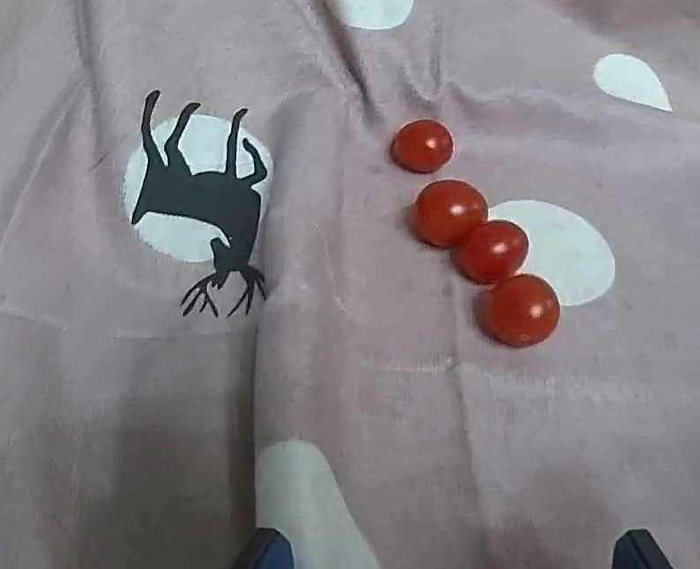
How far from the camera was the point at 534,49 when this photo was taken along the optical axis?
309 millimetres

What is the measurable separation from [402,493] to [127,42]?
23.2 centimetres

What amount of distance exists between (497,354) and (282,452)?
0.097 metres

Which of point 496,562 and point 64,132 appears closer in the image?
point 496,562

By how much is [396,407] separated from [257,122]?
153 mm

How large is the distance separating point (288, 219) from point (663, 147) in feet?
0.767

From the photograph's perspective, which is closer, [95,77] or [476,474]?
[476,474]

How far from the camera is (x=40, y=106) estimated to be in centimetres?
23.5

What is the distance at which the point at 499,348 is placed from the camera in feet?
0.655

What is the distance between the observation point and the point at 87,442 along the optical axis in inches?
6.45

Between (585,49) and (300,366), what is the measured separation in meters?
0.303

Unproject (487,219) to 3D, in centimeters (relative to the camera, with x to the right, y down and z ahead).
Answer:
(5.9, -3.0, 23.2)

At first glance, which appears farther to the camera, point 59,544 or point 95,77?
point 95,77

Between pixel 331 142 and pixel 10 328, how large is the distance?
15.2 cm

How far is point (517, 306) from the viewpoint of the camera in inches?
7.53

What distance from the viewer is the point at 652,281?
228 mm

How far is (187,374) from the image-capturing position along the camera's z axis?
191 mm

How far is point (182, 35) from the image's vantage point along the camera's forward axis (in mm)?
239

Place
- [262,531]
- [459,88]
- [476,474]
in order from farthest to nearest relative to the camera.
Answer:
1. [459,88]
2. [476,474]
3. [262,531]

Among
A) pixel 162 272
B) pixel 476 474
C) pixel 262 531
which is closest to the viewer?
pixel 262 531

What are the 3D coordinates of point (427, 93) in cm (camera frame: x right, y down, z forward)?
(3.8, -10.5, 28.1)

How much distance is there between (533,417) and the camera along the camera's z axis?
17.7 cm

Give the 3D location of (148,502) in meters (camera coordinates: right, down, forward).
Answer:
(-0.066, 0.063, 0.152)
